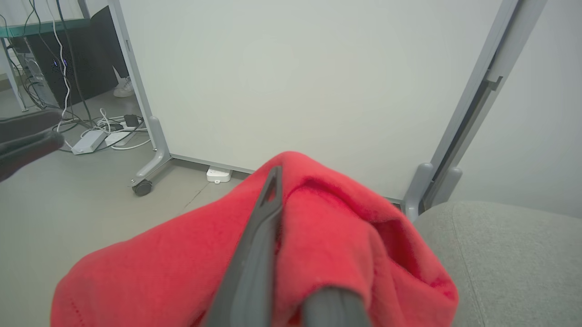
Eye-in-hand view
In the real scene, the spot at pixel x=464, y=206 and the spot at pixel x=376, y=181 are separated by 0.35 m, point to point.
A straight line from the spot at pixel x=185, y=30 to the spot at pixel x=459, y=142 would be 0.82 m long.
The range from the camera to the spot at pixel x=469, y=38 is 0.46 m.
